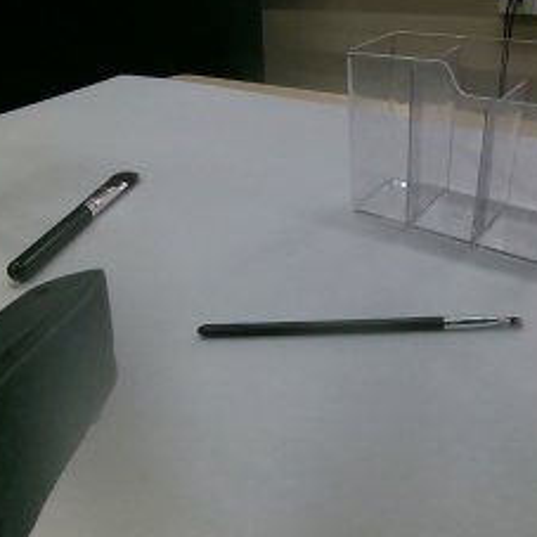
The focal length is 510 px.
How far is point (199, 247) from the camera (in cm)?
31.0
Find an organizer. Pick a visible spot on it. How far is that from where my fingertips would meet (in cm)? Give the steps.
Where the fingertips would meet: pixel (354, 291), depth: about 11.2 cm
Organizer: pixel (476, 110), depth: about 25.0 cm
Ahead = object depth - fingertip depth = 25.0 - 11.2 = 13.8 cm
Right of the fingertips: about 7.1 cm
Down from the fingertips: about -7.8 cm
Total distance = sqrt(ahead^2 + right^2 + down^2) = sqrt(13.8^2 + 7.1^2 + (-7.8)^2) = 17.4 cm
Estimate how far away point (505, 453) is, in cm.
18.1
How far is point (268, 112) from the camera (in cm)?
51.6
